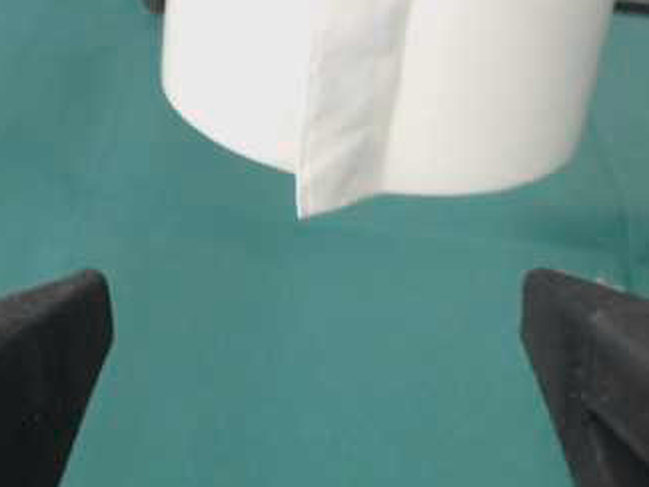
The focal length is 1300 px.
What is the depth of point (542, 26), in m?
0.283
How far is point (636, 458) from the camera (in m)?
0.129
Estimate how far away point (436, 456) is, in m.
0.464
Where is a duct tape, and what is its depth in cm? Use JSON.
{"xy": [392, 28], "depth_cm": 27.1}
